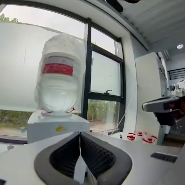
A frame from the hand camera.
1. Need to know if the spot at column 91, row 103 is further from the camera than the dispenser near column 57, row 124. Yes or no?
yes
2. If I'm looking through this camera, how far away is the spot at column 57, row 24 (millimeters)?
I'd estimate 977 mm.
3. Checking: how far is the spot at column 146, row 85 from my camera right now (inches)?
Looks like 51.5 in.
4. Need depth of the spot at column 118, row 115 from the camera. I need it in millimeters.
Its depth is about 1640 mm.
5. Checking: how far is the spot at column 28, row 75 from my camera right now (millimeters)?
Approximately 733 mm.
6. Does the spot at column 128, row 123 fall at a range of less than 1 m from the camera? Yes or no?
no
